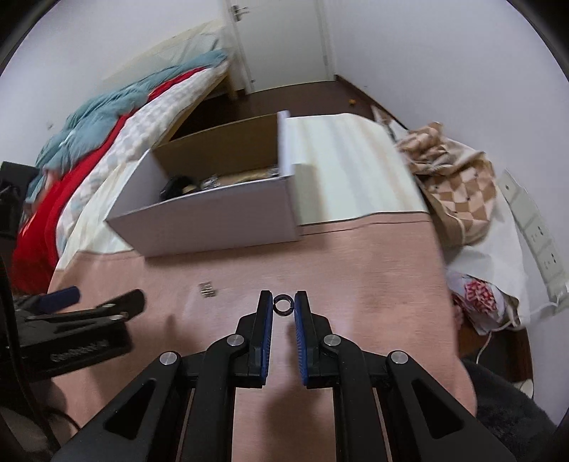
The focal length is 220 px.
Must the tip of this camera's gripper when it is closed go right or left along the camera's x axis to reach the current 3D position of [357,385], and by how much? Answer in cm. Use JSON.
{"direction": "right", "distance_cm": 2.0}

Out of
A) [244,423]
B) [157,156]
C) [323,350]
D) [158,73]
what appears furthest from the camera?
[158,73]

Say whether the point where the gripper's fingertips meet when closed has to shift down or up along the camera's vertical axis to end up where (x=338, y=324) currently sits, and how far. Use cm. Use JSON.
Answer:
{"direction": "down", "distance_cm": 2.2}

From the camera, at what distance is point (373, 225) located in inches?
7.22

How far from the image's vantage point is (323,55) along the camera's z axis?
1552 millimetres

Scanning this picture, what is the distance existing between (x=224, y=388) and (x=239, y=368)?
0.013 m

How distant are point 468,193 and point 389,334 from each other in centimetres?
56.9

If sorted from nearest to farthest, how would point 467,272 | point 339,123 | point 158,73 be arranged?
1. point 339,123
2. point 467,272
3. point 158,73

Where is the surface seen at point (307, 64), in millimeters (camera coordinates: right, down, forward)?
(246, -1752, 1639)

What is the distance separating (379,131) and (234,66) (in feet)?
7.037

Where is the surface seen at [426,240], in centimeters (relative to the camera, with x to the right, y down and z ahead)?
(12.8, -0.1, 16.5)

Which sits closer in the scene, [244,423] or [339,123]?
[244,423]

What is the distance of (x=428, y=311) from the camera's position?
0.131m

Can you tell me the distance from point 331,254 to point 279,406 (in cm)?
12.3

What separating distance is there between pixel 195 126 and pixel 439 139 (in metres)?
1.749

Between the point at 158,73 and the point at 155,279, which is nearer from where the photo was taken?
the point at 155,279

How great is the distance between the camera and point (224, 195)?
14.2cm

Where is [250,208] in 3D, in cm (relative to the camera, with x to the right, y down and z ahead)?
(-2.3, -2.4, 15.3)

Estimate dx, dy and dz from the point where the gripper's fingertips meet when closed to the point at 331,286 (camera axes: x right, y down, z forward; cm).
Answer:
(3.6, -0.3, 3.1)

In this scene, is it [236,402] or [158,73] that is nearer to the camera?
[236,402]

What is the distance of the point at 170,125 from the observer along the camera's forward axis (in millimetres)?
638

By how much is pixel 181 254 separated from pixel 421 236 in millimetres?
228

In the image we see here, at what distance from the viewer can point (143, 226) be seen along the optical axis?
16.4cm

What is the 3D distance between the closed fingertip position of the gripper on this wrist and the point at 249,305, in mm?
44

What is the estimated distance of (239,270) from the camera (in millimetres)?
181

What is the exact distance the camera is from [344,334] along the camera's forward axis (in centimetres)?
13.7

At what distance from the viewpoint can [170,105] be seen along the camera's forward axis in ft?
2.227
